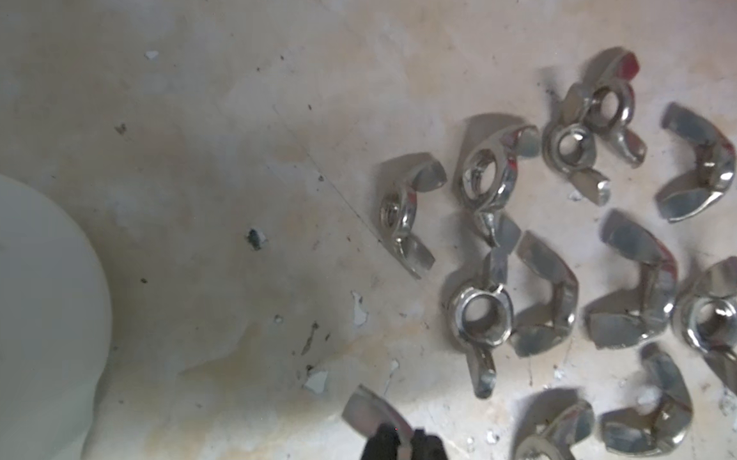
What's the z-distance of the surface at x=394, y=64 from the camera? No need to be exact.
5 in.
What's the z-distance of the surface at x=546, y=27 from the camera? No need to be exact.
5 in.
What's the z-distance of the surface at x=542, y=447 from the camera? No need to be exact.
5 in.
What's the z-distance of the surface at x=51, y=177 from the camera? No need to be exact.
6 in.
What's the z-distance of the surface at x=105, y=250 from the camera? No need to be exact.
6 in.
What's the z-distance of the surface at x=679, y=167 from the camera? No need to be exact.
5 in.
